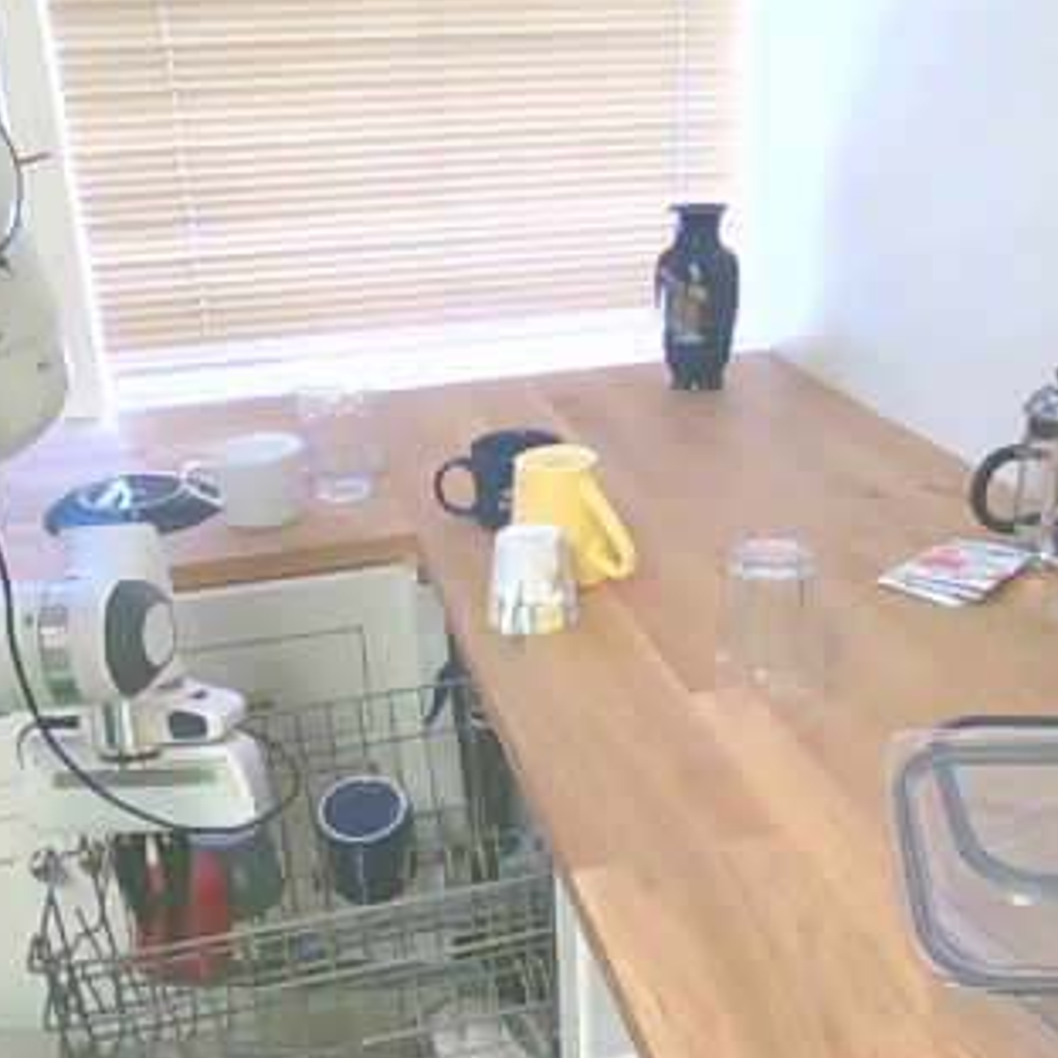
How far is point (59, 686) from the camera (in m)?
0.94
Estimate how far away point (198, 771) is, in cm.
105.8
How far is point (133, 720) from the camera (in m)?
1.03
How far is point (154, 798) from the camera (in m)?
1.07
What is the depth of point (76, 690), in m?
0.94
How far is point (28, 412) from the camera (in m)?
0.80
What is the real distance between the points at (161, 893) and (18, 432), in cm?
44.6
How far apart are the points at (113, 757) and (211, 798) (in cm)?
8.4
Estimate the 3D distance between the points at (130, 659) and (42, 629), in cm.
6.4
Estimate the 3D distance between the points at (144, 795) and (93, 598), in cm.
20.7
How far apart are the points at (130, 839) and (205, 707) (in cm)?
13.9
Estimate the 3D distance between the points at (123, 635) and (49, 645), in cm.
5.1
